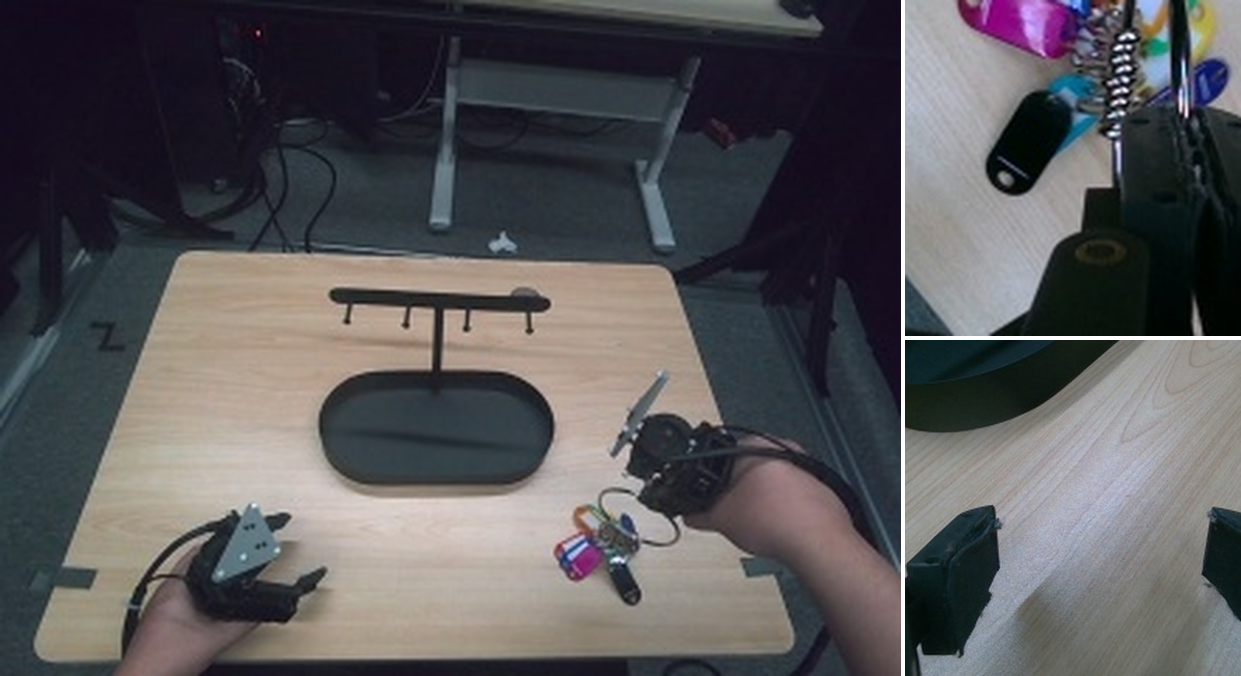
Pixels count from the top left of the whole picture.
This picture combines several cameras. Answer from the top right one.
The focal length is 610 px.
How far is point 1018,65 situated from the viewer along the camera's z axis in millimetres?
237

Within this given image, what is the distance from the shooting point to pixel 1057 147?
22.8 centimetres

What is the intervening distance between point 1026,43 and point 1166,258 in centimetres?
15.1

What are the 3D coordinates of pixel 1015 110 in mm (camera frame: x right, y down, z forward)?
(-22, -23, 242)

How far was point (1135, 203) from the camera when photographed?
8.3cm

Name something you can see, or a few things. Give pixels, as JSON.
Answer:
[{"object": "metal ring", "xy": [1178, 12]}]

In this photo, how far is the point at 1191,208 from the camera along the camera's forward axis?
0.277ft

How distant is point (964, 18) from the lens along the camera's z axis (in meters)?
0.226

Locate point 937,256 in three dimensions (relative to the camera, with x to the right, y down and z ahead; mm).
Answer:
(-55, 36, 258)

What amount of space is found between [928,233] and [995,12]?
0.313 ft

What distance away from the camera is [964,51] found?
235 millimetres

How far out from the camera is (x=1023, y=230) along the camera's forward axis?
0.842ft

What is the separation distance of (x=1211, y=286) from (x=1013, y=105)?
6.62 inches

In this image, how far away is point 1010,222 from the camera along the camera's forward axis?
255mm
